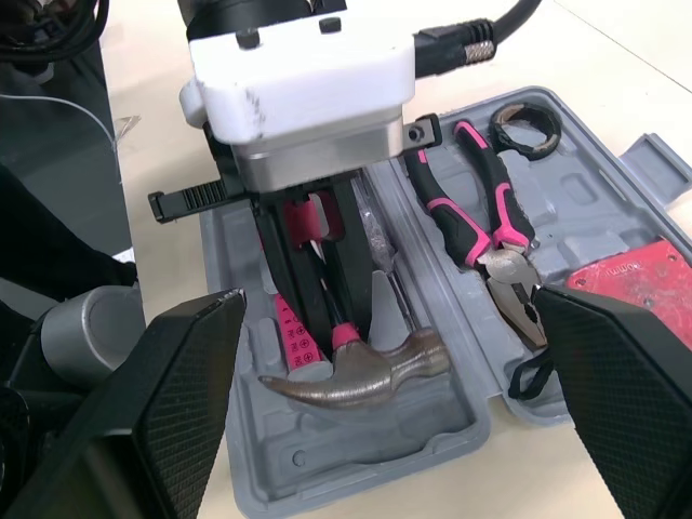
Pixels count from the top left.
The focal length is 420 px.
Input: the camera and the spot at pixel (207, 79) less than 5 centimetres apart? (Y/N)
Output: N
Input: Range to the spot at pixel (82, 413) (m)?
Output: 0.057 metres
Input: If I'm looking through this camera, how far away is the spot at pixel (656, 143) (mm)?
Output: 228 millimetres
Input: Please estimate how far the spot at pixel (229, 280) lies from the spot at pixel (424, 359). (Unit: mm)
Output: 140 millimetres
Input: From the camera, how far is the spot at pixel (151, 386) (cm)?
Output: 5.9 centimetres
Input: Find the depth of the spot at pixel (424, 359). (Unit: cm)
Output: 16.8 centimetres
